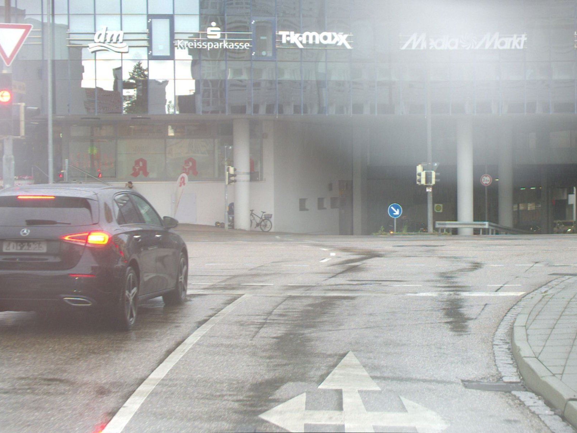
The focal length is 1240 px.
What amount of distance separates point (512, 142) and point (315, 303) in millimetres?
55523

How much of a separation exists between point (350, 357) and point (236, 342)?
1.48m

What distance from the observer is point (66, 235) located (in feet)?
39.1

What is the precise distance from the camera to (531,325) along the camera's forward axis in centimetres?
1254

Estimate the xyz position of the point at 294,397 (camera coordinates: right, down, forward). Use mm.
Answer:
(42, 1290, 8886)

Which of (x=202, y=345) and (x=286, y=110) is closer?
(x=202, y=345)

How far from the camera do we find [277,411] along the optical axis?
27.6 feet

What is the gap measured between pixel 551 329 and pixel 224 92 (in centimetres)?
4636

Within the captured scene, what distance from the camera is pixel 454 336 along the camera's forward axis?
40.9 feet

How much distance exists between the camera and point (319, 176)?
221 ft

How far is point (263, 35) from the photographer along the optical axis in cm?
5776

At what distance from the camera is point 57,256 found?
38.8 ft

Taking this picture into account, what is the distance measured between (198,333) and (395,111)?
156 ft

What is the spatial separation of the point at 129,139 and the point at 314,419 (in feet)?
181

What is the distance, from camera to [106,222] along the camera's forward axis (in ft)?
38.9

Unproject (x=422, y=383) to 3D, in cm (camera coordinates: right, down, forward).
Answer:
(104, 129, 964)

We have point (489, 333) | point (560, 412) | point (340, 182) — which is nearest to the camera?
point (560, 412)

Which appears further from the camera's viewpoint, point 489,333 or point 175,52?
point 175,52

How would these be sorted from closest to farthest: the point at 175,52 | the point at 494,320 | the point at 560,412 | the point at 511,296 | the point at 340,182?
1. the point at 560,412
2. the point at 494,320
3. the point at 511,296
4. the point at 175,52
5. the point at 340,182

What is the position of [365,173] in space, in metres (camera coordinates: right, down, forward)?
(4.58, -2.53, 73.02)

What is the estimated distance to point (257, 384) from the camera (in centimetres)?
933

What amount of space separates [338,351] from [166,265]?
2016 millimetres

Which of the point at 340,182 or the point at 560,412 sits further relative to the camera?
the point at 340,182
